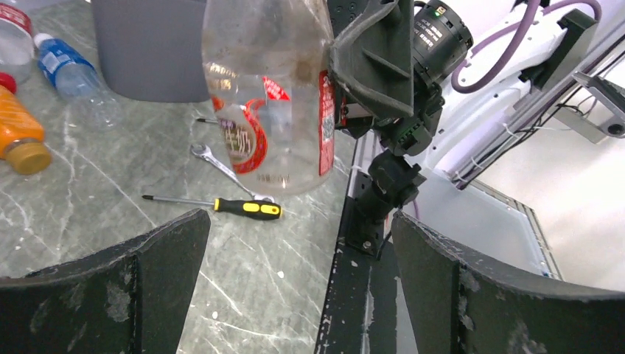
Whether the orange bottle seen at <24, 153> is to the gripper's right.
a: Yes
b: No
b: No
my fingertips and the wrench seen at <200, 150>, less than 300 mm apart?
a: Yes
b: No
b: No
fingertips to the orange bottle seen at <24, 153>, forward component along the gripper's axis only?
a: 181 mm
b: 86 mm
a: 181 mm
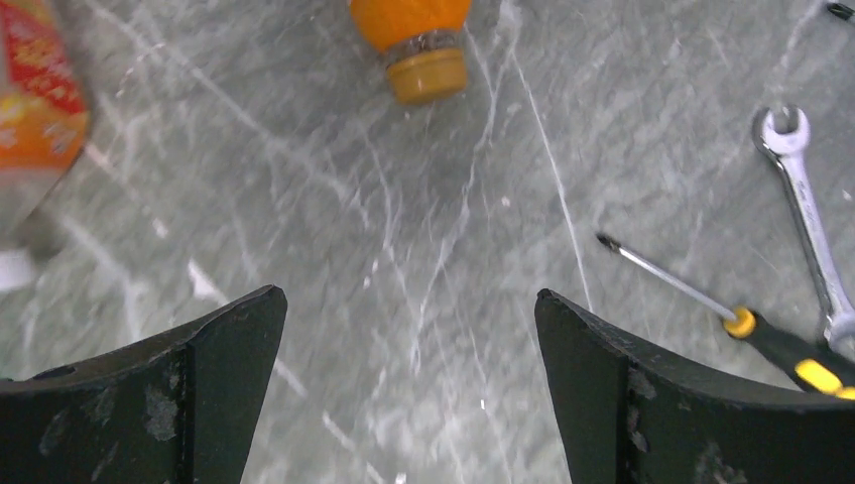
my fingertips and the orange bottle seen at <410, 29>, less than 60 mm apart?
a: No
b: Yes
a: No
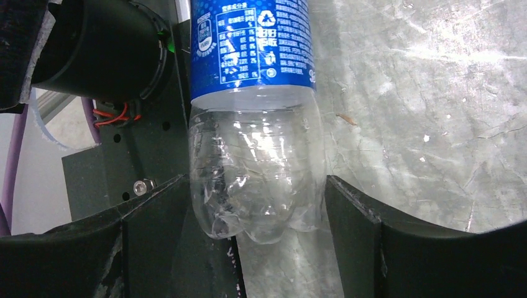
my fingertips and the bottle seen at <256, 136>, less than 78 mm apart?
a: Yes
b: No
a: Yes
